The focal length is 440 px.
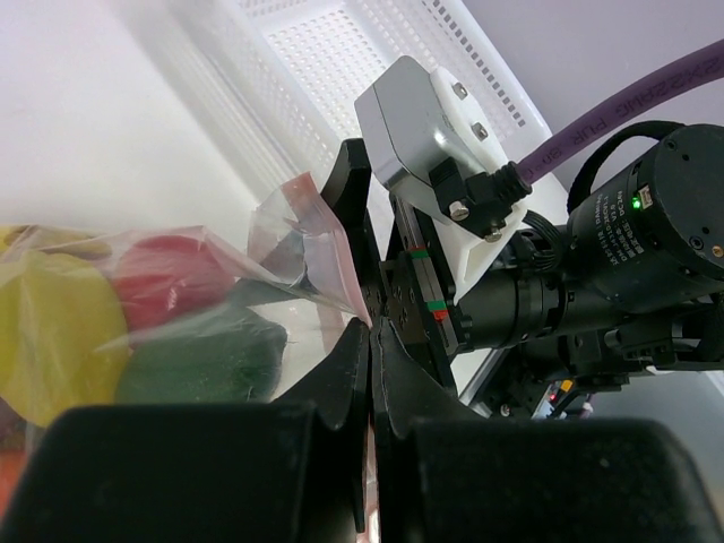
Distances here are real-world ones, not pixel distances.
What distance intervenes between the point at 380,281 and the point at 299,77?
362mm

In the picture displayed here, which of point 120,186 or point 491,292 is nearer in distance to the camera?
point 491,292

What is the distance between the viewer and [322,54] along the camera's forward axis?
0.515 meters

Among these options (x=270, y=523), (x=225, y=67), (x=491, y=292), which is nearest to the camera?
(x=270, y=523)

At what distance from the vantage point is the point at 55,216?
0.348 m

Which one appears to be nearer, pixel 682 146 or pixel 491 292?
pixel 682 146

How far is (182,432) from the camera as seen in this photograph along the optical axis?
1.29 inches

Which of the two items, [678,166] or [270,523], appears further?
[678,166]

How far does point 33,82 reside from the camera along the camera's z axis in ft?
1.202

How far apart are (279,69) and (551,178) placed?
0.456 metres

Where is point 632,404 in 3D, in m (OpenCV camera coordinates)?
(0.364, 0.181, 0.600)

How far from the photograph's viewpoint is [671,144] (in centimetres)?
15.5

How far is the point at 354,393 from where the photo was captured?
0.277ft

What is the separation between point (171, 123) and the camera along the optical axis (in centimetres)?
41.1

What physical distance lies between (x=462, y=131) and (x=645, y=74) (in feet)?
1.860

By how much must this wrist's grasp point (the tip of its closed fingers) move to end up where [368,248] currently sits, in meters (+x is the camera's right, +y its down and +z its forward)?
(-0.001, -0.032, 0.080)

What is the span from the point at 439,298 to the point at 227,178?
1.037 feet

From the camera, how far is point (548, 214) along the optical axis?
0.628m

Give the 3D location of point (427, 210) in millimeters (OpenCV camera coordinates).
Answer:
(20, -20, 147)

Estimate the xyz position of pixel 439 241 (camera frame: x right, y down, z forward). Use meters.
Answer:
(0.029, -0.013, 0.180)

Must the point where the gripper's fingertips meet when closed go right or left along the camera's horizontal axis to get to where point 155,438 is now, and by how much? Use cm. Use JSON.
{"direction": "left", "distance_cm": 1.7}

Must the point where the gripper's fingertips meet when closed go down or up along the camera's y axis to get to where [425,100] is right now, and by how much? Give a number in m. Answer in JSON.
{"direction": "up", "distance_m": 0.071}

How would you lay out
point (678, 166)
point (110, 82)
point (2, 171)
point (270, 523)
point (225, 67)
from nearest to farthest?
point (270, 523)
point (678, 166)
point (2, 171)
point (110, 82)
point (225, 67)

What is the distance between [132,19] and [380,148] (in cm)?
41.6

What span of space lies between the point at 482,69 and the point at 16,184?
469 mm

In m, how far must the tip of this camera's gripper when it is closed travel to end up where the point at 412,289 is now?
0.031

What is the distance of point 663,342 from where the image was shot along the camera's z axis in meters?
0.217
